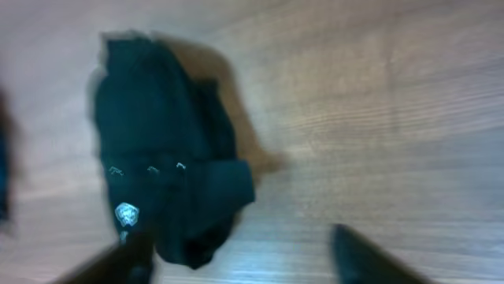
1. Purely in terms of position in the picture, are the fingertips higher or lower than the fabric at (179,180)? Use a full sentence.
The fingertips are lower in the picture.
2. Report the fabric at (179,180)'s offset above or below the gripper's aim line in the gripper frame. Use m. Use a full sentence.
For the arm to point straight at the fabric at (179,180), its up/down shift in the gripper's own frame is 0.063m down.
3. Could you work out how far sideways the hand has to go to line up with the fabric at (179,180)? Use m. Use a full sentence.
Laterally, the fabric at (179,180) lies away from the gripper tips by 0.067m left.
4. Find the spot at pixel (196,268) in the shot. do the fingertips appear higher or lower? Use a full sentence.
The fingertips are higher in the shot.
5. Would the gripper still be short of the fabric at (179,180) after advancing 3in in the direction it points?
Yes.
